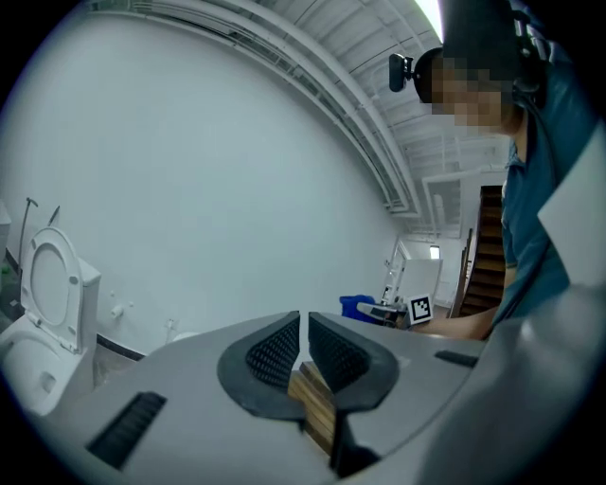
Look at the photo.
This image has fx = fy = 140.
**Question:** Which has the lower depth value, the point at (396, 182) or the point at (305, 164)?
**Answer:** The point at (305, 164)

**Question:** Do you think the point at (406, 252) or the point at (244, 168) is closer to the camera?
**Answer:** The point at (244, 168)

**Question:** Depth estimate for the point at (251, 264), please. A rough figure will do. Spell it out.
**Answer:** Ninety-one centimetres

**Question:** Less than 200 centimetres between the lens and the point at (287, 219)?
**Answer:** Yes

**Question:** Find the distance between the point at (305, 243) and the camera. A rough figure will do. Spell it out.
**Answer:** One hundred seventeen centimetres

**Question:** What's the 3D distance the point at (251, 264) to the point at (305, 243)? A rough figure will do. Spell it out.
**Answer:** Forty-six centimetres

